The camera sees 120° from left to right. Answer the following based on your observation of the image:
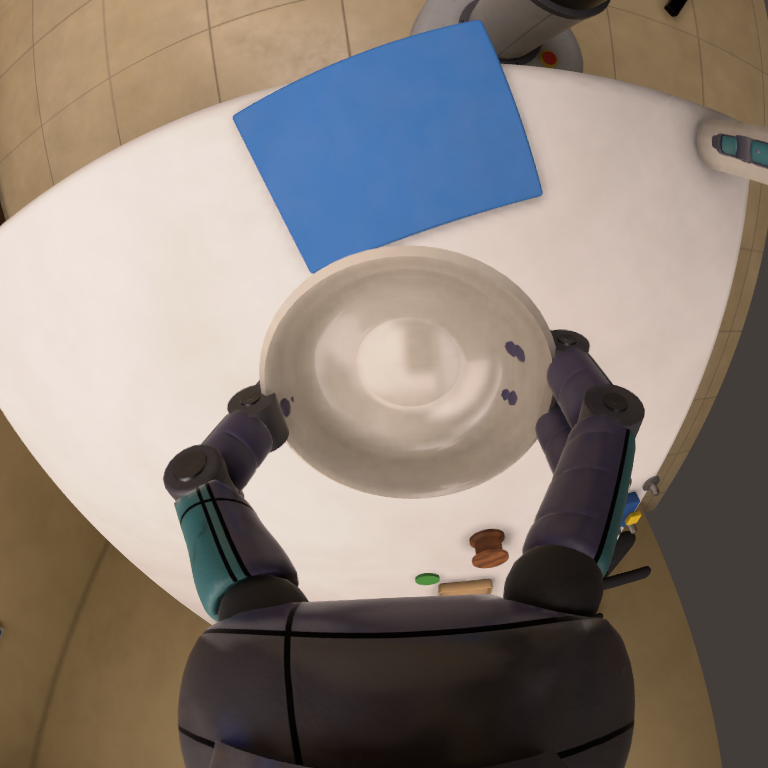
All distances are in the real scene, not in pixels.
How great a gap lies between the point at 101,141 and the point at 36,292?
95.1 centimetres

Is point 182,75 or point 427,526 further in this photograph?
point 182,75

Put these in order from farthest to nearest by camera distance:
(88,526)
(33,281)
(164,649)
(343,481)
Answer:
(88,526) > (164,649) > (33,281) > (343,481)

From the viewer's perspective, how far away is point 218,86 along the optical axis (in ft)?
2.465

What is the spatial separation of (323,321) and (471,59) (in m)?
0.306

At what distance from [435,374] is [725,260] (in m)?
0.503

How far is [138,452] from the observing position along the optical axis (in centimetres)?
53.6

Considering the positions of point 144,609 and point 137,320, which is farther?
point 144,609

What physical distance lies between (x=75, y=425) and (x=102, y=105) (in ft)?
3.642

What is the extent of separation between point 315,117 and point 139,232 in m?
0.232

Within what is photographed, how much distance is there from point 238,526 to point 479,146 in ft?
1.093

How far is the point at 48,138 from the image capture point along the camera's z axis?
73.6 centimetres

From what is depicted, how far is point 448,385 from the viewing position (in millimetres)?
95

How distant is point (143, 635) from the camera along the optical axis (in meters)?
1.450

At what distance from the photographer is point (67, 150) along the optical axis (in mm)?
786

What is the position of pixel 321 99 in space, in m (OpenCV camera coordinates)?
(-0.054, -0.244, 0.245)

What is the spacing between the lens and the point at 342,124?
10.22 inches

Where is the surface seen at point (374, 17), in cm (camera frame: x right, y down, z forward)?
(-2.6, -100.5, 64.5)

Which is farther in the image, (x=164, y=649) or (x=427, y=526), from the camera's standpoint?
(x=164, y=649)

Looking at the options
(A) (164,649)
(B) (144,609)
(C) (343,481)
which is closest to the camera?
(C) (343,481)

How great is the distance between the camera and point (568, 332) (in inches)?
2.95

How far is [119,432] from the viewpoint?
509 millimetres

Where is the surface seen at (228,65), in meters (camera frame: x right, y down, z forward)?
(-0.454, -0.929, 0.713)
